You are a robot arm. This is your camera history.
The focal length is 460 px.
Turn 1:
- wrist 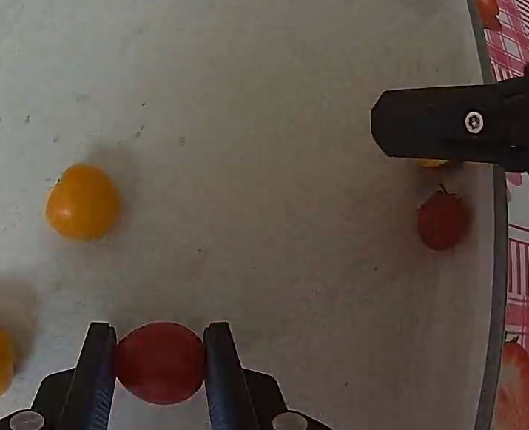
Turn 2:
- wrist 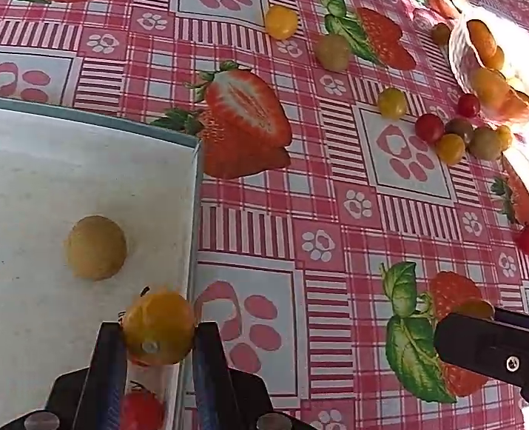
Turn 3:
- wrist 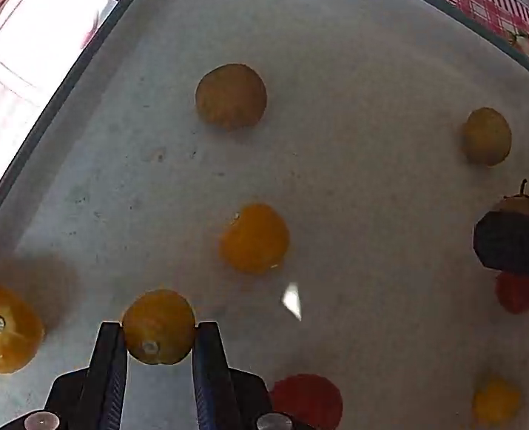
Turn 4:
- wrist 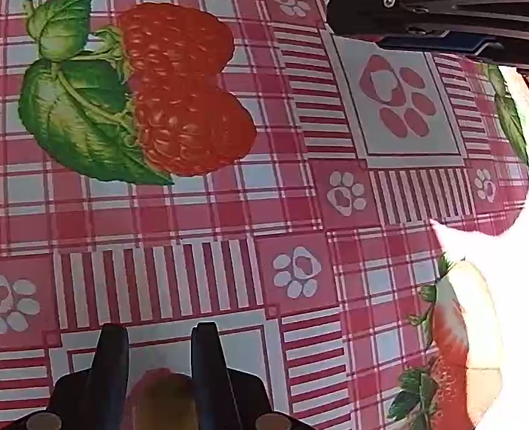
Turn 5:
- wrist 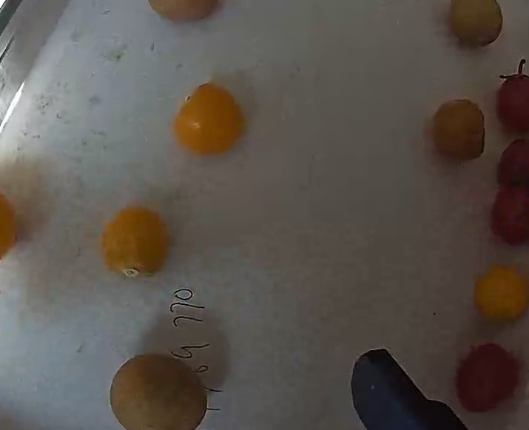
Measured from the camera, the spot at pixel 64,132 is 143 mm away.
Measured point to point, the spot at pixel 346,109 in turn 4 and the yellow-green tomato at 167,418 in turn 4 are 140 mm apart.
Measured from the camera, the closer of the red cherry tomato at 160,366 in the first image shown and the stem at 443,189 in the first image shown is the red cherry tomato.
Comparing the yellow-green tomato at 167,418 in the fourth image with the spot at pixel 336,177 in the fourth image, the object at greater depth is the spot at pixel 336,177 in the fourth image.
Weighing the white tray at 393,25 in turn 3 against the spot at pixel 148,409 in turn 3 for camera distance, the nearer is the spot at pixel 148,409 in turn 3.
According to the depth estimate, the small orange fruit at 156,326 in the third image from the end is 108 mm from the camera.
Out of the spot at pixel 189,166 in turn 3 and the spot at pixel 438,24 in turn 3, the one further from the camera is the spot at pixel 438,24 in turn 3.
